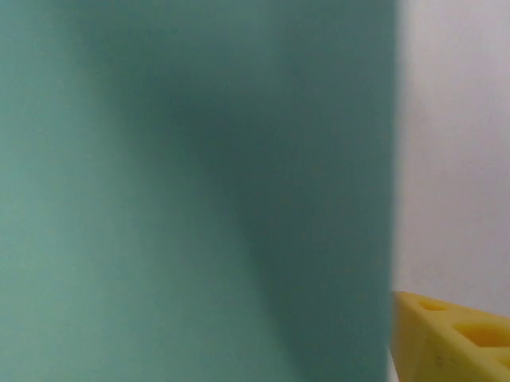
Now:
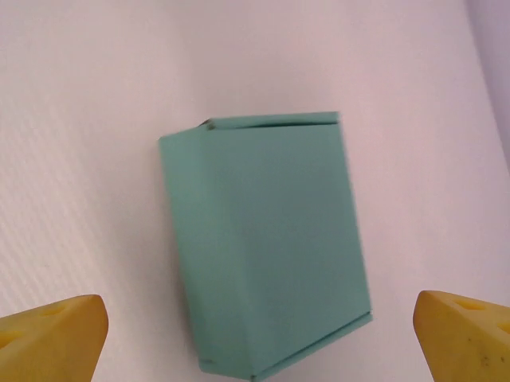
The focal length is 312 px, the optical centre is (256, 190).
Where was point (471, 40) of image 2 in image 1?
out of view
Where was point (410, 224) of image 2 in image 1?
out of view
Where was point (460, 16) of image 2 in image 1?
out of view
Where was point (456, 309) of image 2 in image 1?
on the gripper
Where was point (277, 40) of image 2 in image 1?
out of view
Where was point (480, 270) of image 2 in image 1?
out of view
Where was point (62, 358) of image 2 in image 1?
on the gripper
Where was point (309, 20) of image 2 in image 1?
out of view
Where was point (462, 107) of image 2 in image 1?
out of view
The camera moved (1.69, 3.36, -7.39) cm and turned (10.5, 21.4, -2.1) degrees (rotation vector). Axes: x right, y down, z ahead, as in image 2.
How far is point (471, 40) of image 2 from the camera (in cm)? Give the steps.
Same point in image 1: out of view, so can't triangulate
Depth by eye ~ 42.5 cm
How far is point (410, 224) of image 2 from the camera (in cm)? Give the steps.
Same point in image 1: out of view, so can't triangulate
Depth by eye ~ 32.6 cm
